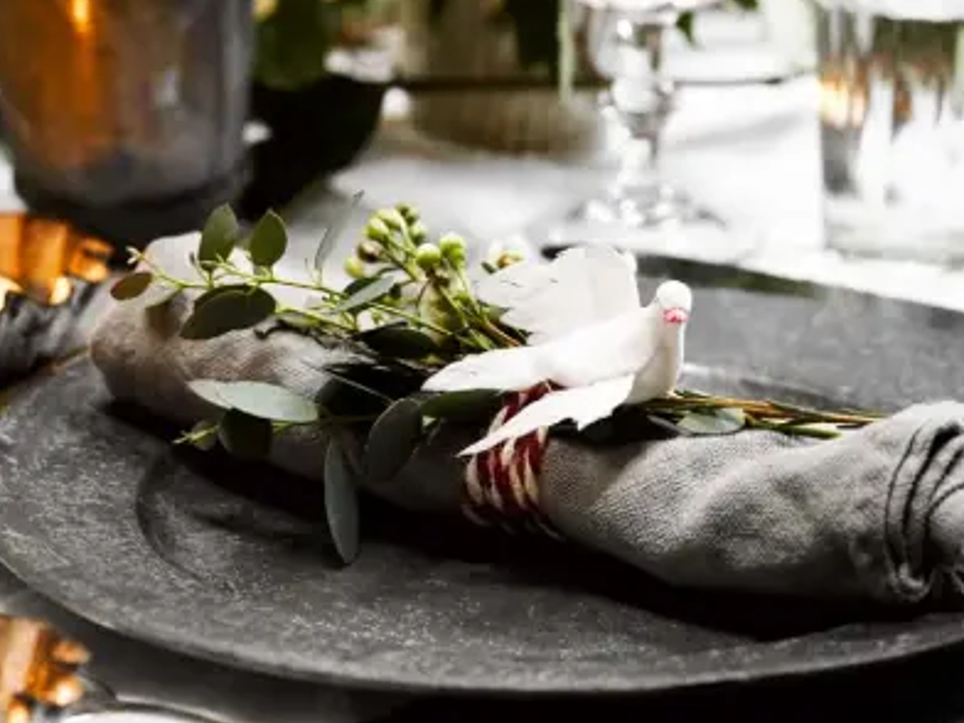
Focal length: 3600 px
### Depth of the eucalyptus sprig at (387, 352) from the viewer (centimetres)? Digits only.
85.9

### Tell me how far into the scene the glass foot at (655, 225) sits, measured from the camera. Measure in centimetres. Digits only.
110.3

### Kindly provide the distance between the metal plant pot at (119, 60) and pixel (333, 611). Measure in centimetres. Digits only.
27.1

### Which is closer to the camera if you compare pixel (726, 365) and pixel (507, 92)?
pixel (726, 365)

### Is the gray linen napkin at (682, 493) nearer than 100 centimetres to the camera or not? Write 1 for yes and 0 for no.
1

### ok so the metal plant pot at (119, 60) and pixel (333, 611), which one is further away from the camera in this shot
metal plant pot at (119, 60)

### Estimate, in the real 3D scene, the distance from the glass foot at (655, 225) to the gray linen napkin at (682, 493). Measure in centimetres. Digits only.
29.1

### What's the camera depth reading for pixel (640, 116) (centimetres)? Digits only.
111.2

